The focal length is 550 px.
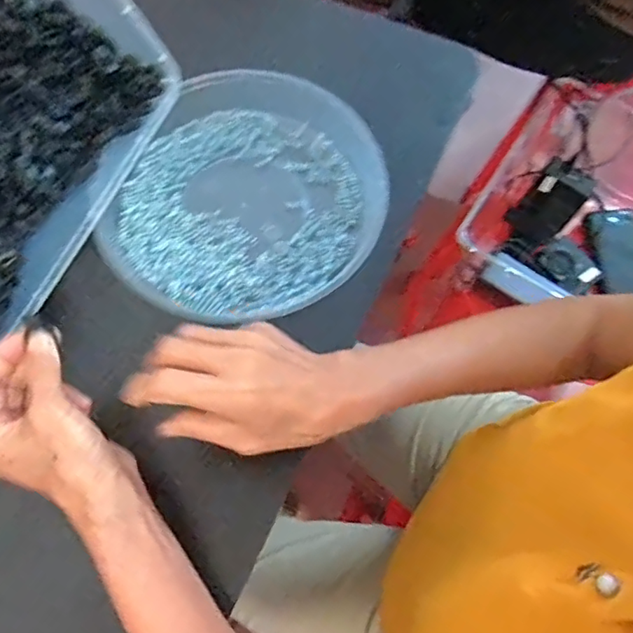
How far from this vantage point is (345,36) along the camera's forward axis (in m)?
0.62

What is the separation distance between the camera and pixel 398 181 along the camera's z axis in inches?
28.69

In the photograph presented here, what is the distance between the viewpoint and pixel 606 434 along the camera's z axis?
283 mm

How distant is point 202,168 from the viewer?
1.635ft

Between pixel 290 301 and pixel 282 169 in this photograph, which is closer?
pixel 290 301

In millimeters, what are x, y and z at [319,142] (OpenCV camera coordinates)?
(3, -158, 504)

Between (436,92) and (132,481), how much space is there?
0.53 metres

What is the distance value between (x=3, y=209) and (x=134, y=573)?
0.29 m

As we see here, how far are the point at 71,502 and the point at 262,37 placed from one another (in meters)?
0.56

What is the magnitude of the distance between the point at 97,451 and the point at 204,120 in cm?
32.7

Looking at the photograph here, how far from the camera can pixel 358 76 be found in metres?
0.66

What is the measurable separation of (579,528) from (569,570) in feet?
0.07

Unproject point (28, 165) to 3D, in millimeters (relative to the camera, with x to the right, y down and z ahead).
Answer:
(-227, -119, 437)

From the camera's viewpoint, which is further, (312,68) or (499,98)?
(499,98)

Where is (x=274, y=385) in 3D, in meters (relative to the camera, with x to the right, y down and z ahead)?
(-0.024, 0.039, 0.314)

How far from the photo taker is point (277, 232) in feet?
1.56

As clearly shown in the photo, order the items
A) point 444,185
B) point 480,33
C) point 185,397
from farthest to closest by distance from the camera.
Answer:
point 444,185, point 480,33, point 185,397

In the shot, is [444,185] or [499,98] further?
[444,185]

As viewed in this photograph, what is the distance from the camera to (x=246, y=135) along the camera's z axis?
510 mm

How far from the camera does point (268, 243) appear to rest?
0.47 m

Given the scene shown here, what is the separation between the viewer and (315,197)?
1.610 feet

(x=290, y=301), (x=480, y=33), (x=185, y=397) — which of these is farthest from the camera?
(x=480, y=33)
